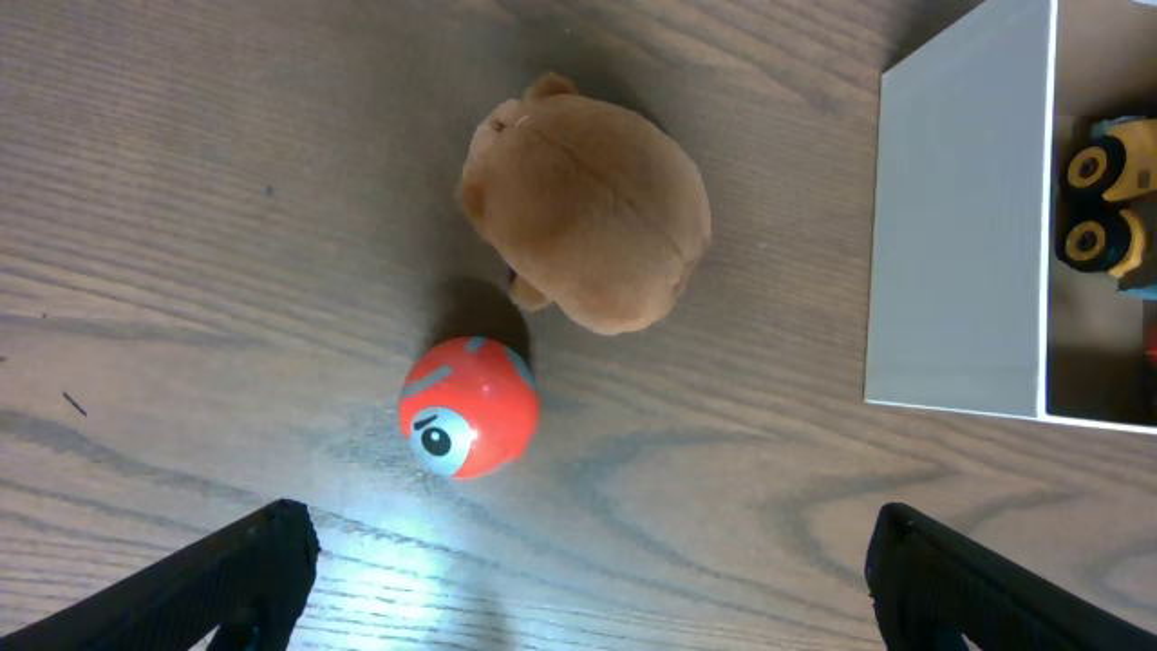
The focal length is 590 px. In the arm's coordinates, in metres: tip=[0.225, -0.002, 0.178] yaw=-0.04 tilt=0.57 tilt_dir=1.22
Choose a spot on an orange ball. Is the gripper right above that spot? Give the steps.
Orange ball: at (467, 404)
Spot straight below the gripper: (513, 440)
Error right in the image ≈ -0.018 m
Error up in the image ≈ 0.014 m
Image right, in the arm's axes = (cos(yaw), sin(yaw)) = (cos(-0.04), sin(-0.04)) = (0.999, -0.040)
Image up, in the arm's axes = (-sin(yaw), cos(yaw)) = (0.040, 0.999)
Move = error right × image right + error up × image up = -0.018 × (0.999, -0.040) + 0.014 × (0.040, 0.999) = (-0.017, 0.015) m
Target = tip + move = (0.225, -0.002) + (-0.017, 0.015) = (0.208, 0.013) m
Distance to move = √((-0.017)² + 0.015²) = 0.023 m
Lined up (within 0.02 m)? 0.023 ≥ 0.02, so no
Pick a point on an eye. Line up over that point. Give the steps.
Eye: at (440, 427)
Spot straight below the gripper: (513, 440)
Error right in the image ≈ -0.028 m
Error up in the image ≈ 0.006 m
Image right, in the arm's axes = (cos(yaw), sin(yaw)) = (cos(-0.04), sin(-0.04)) = (0.999, -0.040)
Image up, in the arm's axes = (-sin(yaw), cos(yaw)) = (0.040, 0.999)
Move = error right × image right + error up × image up = -0.028 × (0.999, -0.040) + 0.006 × (0.040, 0.999) = (-0.028, 0.007) m
Target = tip + move = (0.225, -0.002) + (-0.028, 0.007) = (0.197, 0.005) m
Distance to move = √((-0.028)² + 0.007²) = 0.029 m
Already lined up (within 0.02 m)? 0.029 ≥ 0.02, so no
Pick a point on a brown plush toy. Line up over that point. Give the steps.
Brown plush toy: at (584, 196)
Spot straight below the gripper: (513, 440)
Error right in the image ≈ 0.023 m
Error up in the image ≈ 0.092 m
Image right, in the arm's axes = (cos(yaw), sin(yaw)) = (cos(-0.04), sin(-0.04)) = (0.999, -0.040)
Image up, in the arm's axes = (-sin(yaw), cos(yaw)) = (0.040, 0.999)
Move = error right × image right + error up × image up = 0.023 × (0.999, -0.040) + 0.092 × (0.040, 0.999) = (0.027, 0.091) m
Target = tip + move = (0.225, -0.002) + (0.027, 0.091) = (0.252, 0.089) m
Distance to move = √(0.027² + 0.091²) = 0.095 m
Already lined up (within 0.02 m)? 0.095 ≥ 0.02, so no
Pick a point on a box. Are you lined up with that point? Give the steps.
Box: at (1006, 337)
Spot straight below the gripper: (513, 440)
Error right in the image ≈ 0.188 m
Error up in the image ≈ 0.042 m
Image right, in the arm's axes = (cos(yaw), sin(yaw)) = (cos(-0.04), sin(-0.04)) = (0.999, -0.040)
Image up, in the arm's axes = (-sin(yaw), cos(yaw)) = (0.040, 0.999)
Move = error right × image right + error up × image up = 0.188 × (0.999, -0.040) + 0.042 × (0.040, 0.999) = (0.189, 0.034) m
Target = tip + move = (0.225, -0.002) + (0.189, 0.034) = (0.414, 0.032) m
Distance to move = √(0.189² + 0.034²) = 0.192 m
Lined up (within 0.02 m)? 0.192 ≥ 0.02, so no
